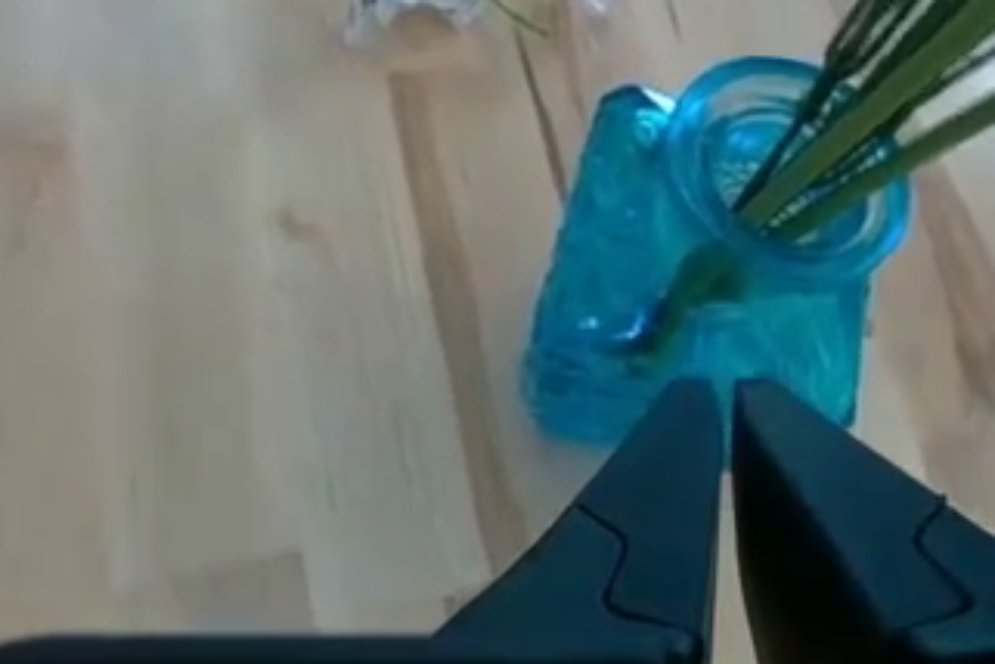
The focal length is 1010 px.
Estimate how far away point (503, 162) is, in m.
0.30
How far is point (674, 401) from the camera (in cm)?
9.8
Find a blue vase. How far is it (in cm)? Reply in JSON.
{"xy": [671, 159], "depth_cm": 17.8}
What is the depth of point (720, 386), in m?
0.20
